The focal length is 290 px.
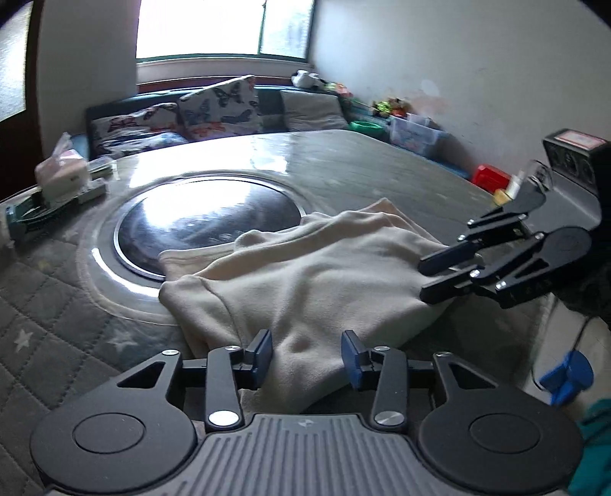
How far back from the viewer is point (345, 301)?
195 millimetres

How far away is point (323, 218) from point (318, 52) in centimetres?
340.4

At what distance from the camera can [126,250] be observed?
9.90 inches

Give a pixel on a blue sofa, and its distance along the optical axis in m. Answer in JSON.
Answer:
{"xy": [267, 111], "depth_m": 2.061}

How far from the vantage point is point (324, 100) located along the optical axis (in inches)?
87.45

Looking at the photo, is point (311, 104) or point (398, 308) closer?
point (398, 308)

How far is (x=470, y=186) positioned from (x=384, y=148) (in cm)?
24.9

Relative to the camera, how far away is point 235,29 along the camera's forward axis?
2094mm

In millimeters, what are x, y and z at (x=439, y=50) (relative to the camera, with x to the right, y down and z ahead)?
(1103, -1828, 1655)

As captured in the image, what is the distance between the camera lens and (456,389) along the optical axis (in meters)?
0.068

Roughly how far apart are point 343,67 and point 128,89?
2.177 meters

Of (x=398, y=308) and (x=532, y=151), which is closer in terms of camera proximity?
(x=398, y=308)

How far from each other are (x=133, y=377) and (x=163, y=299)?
11.4 centimetres

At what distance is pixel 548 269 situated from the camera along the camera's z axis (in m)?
0.134

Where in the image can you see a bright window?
[225,27]

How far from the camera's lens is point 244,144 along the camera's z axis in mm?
563

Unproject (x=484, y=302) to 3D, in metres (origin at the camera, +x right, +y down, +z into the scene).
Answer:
(0.182, 0.035, 0.250)

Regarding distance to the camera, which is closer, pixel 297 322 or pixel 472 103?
pixel 297 322

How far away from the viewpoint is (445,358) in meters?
0.092
